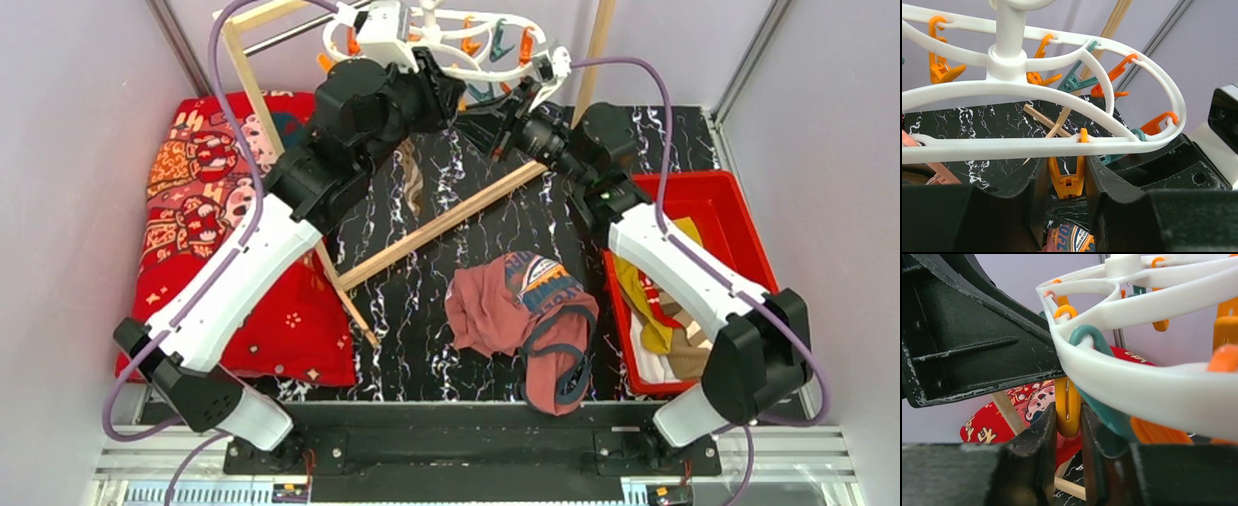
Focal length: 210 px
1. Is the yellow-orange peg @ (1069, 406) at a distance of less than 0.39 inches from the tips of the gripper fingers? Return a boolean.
false
